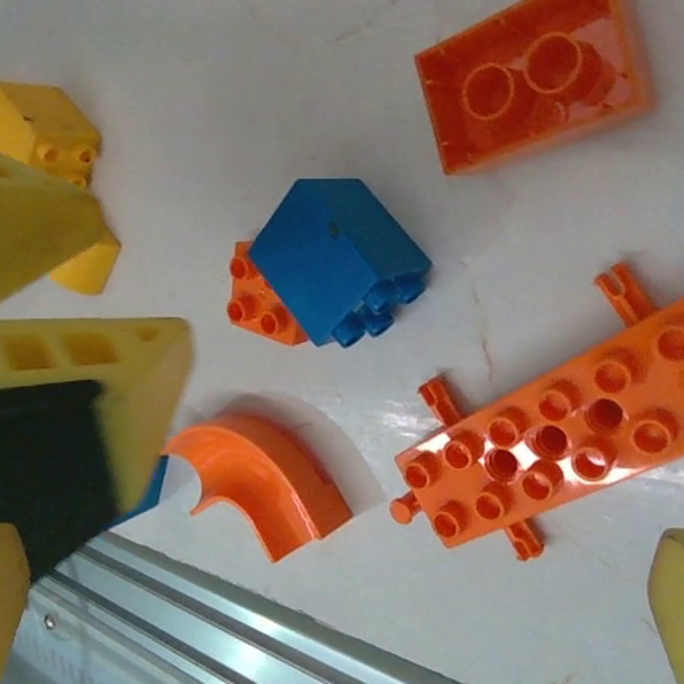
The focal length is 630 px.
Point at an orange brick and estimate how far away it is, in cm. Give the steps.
Location: (552, 70)
Opposite edges: (426, 101), (636, 32)
Size in the image = √((636 − 426)² + (101 − 32)²) = 221 px
Actual size ≈ 4.9 cm
Distance from the camera = focal length × actual size / size in the image = 630 × 4.9 / 221 = 14.0 cm
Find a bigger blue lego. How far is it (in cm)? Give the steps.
Location: (335, 255)
Opposite edges: (283, 198), (392, 324)
Size in the image = √((392 − 283)² + (324 − 198)²) = 167 px
Actual size ≈ 5.0 cm
Distance from the camera = focal length × actual size / size in the image = 630 × 5.0 / 167 = 18.9 cm
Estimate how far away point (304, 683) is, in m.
0.27
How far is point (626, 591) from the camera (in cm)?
17.7
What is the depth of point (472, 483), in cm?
17.9
